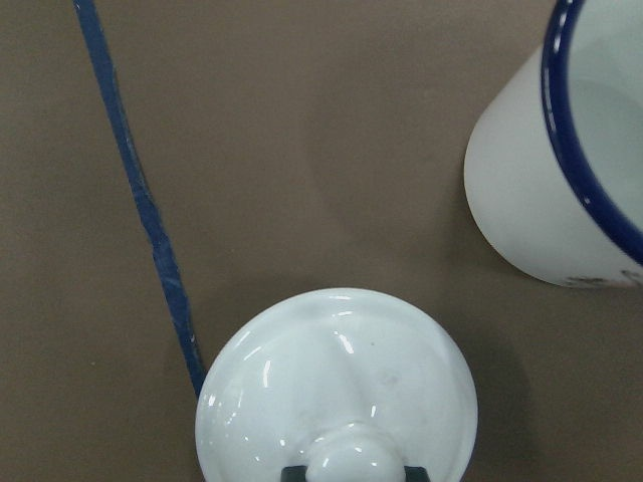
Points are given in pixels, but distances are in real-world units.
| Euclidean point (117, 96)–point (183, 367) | 130 mm |
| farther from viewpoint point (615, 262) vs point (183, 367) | point (183, 367) |
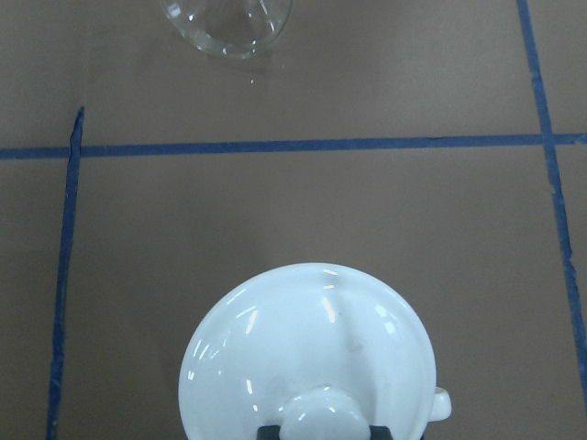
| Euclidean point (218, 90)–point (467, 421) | 329 mm |
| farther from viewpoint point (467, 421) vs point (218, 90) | point (218, 90) |
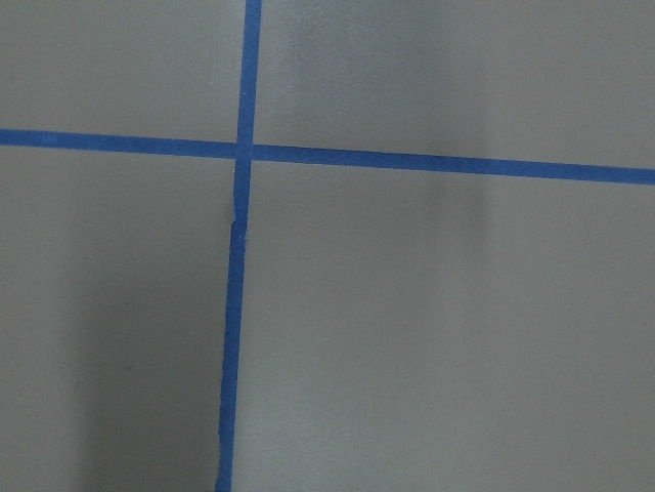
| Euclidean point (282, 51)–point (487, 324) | 229 mm |
